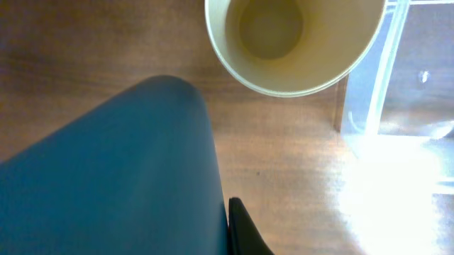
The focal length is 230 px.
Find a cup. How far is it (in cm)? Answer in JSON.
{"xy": [291, 43], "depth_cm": 27.4}
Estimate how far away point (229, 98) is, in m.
0.307
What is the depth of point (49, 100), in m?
0.336
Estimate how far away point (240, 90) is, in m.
0.301
